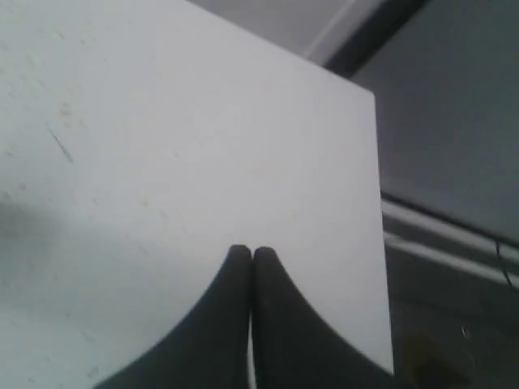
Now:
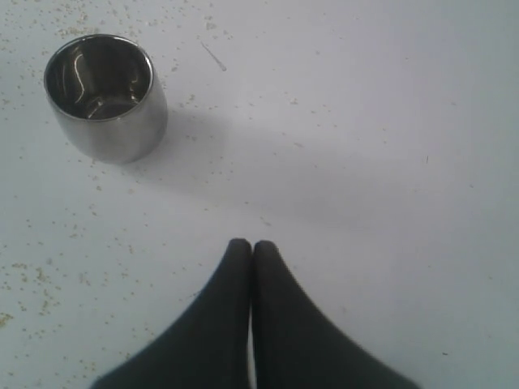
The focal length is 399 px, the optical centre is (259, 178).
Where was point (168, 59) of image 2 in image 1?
[4, 139]
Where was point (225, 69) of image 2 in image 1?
[71, 160]
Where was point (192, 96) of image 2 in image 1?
[25, 185]
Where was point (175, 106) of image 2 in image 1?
[0, 194]
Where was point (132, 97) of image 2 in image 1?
out of view
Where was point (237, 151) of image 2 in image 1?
[65, 254]
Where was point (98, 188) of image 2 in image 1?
out of view
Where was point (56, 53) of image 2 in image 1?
out of view
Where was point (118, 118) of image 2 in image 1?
out of view
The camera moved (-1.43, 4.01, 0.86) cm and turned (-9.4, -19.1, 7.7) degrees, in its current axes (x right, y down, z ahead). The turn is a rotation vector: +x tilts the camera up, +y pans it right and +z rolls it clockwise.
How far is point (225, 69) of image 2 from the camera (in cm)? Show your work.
Match in image 1: (71, 160)
Lens distortion: small
With the camera's turn undone = (71, 160) rotated by (9.4, 19.1, -7.7) degrees = (210, 113)
Disparity in y = 113 - 69 = 44 px
Pixels from centre = 113 - 178 = -65 px
Depth = (focal length · move down - pixels from centre · move ahead) / disparity = (399 · 4.01 - (-65) · 0.86) / 44 = (1599.99 - (-55.9)) / 44 = 1655.89 / 44 = 37.6 cm
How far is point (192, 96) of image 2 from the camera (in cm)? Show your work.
Match in image 1: (25, 185)
Lens distortion: small
With the camera's turn undone = (25, 185) rotated by (9.4, 19.1, -7.7) degrees = (177, 141)
Disparity in y = 141 - 96 = 45 px
Pixels from centre = 141 - 178 = -37 px
Depth = (focal length · move down - pixels from centre · move ahead) / disparity = (399 · 4.01 - (-37) · 0.86) / 45 = (1599.99 - (-31.82)) / 45 = 1631.81 / 45 = 36.3 cm
